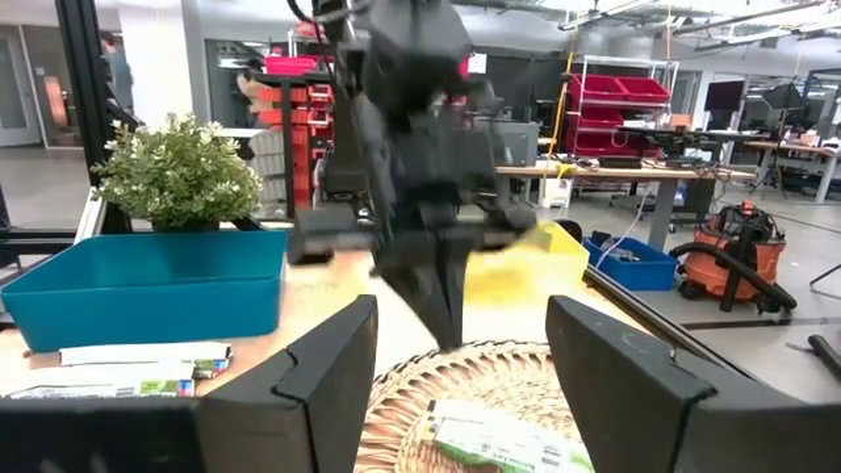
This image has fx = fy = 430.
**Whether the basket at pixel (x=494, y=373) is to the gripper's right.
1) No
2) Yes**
2

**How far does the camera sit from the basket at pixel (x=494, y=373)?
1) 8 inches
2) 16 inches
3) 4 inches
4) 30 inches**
2

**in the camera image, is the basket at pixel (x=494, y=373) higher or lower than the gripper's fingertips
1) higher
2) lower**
2

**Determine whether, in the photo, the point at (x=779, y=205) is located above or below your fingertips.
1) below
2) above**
2

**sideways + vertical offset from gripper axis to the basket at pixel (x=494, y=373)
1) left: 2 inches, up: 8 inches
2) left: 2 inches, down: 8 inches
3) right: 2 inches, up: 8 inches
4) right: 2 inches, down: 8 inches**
4

